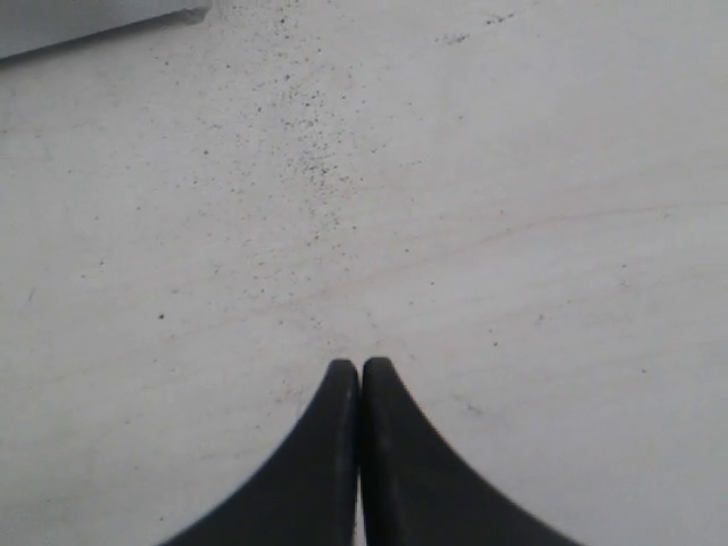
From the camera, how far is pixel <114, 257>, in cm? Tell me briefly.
Approximately 18.0 cm.
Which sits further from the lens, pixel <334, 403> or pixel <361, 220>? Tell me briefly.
I'd go with pixel <361, 220>.
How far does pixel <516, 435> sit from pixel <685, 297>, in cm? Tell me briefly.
Around 6.2 cm, point to point.
